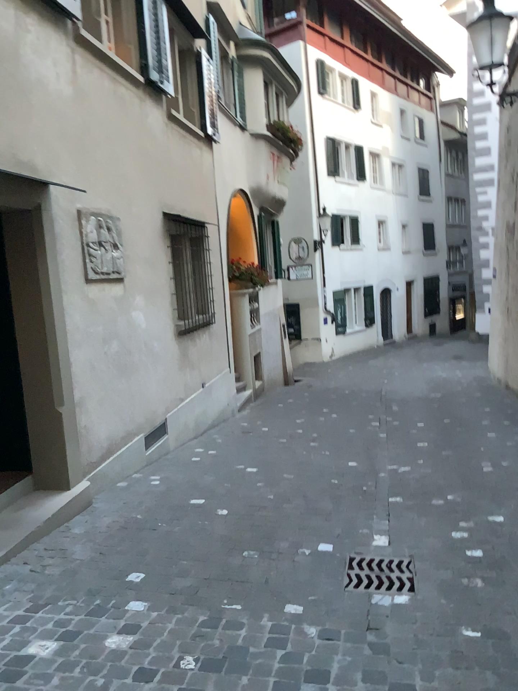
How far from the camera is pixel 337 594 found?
9.51 feet

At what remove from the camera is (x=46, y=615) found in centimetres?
270

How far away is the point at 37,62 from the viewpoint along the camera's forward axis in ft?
14.0

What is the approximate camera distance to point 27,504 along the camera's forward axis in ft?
13.6

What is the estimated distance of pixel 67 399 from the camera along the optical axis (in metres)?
4.41

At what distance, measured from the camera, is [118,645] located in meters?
2.41

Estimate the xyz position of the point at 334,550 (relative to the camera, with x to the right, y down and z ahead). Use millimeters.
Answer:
(469, 1301, 3492)

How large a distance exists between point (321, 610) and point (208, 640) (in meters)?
0.59

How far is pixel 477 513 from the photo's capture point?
3953mm

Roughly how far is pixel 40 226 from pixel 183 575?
2638 mm

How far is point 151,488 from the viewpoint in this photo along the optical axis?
4.86m

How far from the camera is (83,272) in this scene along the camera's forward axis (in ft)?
15.7

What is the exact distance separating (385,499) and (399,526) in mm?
545

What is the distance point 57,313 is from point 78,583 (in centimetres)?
203

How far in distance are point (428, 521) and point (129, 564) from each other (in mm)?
2013

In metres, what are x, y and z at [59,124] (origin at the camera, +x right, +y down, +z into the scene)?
(-1.56, -1.68, 4.50)

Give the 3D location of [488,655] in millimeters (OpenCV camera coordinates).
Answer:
(918, 1266, 2273)
